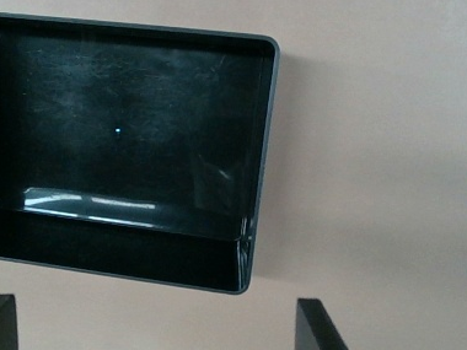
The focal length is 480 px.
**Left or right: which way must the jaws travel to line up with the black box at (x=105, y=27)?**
Left

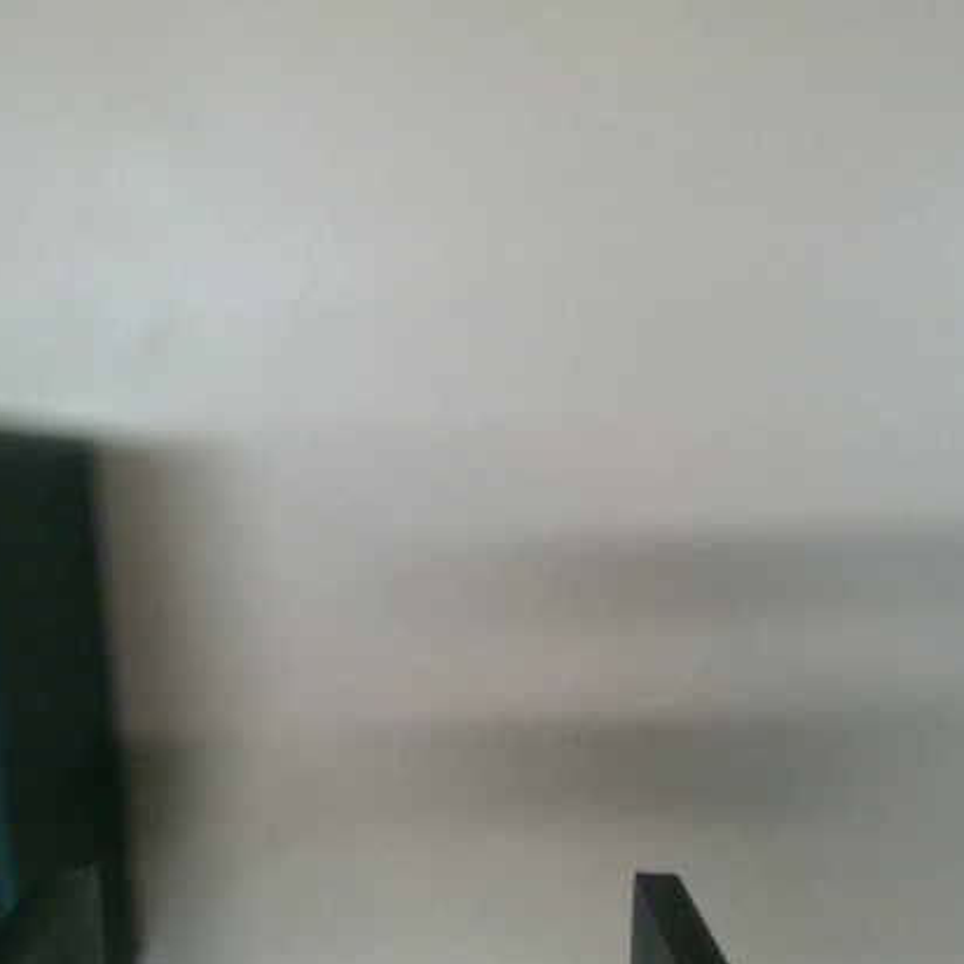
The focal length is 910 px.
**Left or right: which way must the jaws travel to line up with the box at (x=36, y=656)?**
Left

